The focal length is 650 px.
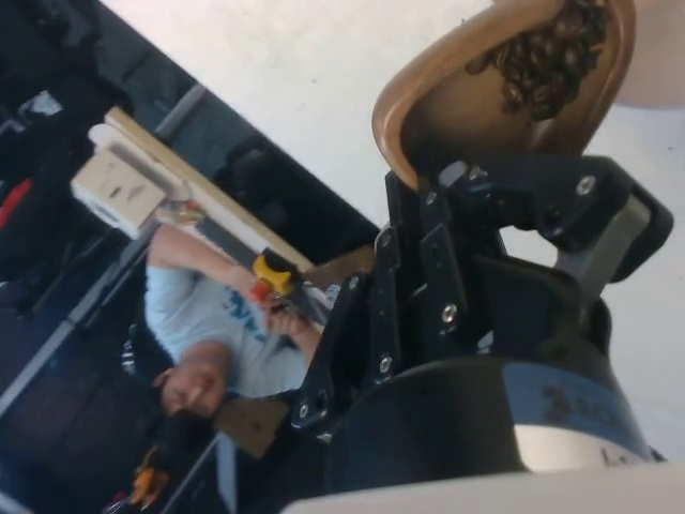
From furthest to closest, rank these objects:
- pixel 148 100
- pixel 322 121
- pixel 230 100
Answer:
pixel 148 100, pixel 230 100, pixel 322 121

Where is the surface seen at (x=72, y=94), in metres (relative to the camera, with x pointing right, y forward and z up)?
(-0.859, 2.068, 0.546)

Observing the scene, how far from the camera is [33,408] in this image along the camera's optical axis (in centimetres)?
405.4

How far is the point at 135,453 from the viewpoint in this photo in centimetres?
422.4

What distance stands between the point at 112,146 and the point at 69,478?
11.360 ft

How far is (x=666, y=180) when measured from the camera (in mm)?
398

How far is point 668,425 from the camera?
72.2 cm

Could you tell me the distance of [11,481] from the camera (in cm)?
397.2

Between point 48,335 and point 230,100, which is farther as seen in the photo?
point 48,335

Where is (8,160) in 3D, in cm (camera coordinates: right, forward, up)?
(-137.2, 267.4, 44.0)

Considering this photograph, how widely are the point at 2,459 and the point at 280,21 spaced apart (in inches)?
166.44

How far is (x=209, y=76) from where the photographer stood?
2.207ft

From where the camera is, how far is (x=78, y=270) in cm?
414.7

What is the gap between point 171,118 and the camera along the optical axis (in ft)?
4.860

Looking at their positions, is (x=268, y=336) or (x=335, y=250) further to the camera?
(x=268, y=336)

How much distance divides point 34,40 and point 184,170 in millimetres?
982

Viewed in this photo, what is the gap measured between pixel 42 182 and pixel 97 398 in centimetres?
226.0
